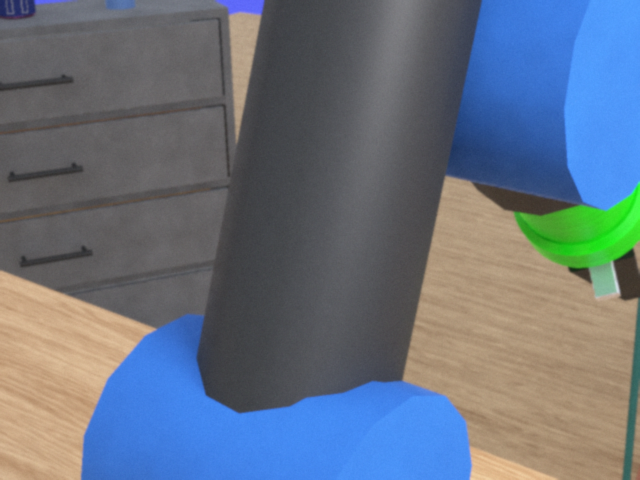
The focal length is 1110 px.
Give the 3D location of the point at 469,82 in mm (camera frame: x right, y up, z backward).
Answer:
(55, 58, -408)

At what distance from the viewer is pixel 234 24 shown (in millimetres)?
6053

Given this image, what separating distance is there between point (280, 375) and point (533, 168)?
0.398ft

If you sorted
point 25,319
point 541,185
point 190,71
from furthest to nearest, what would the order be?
point 190,71 → point 25,319 → point 541,185

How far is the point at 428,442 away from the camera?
40.1 cm

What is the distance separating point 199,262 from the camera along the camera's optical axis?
2107 mm

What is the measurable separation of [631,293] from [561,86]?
0.293 metres

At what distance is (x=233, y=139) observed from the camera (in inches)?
81.12

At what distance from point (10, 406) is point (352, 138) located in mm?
527

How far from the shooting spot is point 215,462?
15.14 inches

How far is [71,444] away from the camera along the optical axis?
2.520 ft

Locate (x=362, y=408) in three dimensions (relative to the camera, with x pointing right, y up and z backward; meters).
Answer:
(0.015, -0.058, -0.378)

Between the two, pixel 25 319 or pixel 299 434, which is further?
pixel 25 319

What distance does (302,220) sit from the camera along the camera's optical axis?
1.251 feet

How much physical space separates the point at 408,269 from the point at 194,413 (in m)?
0.092

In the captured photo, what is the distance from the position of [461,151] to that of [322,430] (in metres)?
0.125

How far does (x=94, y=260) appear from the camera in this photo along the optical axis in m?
2.023

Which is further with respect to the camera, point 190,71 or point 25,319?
point 190,71

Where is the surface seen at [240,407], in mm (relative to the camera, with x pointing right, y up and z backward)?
(-28, -59, -390)

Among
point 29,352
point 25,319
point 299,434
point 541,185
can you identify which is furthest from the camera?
point 25,319

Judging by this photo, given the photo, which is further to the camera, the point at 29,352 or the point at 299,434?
the point at 29,352

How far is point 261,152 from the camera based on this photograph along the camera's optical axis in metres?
0.390

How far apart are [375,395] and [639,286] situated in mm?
298
